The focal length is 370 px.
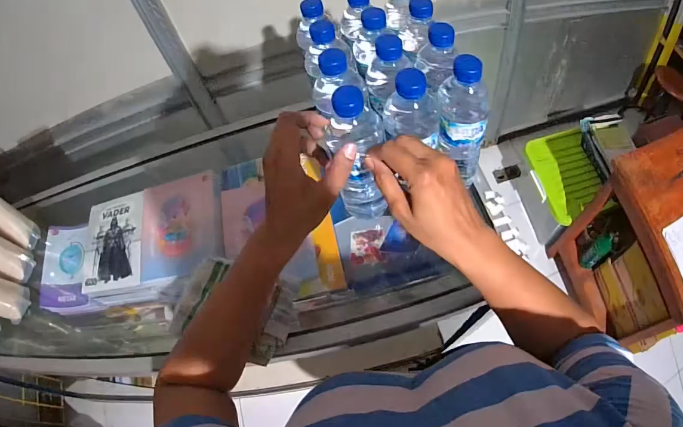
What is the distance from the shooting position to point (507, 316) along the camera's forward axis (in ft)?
1.211

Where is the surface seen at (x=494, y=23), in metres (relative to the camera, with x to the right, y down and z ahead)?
(0.577, -0.673, 1.131)

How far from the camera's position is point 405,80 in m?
0.349

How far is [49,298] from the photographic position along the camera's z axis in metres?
0.623

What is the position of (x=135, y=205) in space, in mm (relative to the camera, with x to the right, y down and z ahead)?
(-426, -7, 679)

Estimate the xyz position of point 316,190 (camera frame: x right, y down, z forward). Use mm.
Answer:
(-24, -22, 351)

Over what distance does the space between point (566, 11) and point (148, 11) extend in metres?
1.556

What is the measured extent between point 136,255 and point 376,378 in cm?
51.7

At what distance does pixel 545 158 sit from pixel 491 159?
0.461m

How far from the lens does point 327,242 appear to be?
631 millimetres

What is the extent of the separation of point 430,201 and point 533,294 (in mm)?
158

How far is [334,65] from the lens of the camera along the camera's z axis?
1.247ft

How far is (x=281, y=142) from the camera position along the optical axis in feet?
1.139

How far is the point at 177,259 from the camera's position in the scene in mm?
615

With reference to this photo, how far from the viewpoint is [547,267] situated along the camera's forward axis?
4.897ft

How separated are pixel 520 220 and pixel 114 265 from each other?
1.619 metres

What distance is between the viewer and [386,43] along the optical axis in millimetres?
379
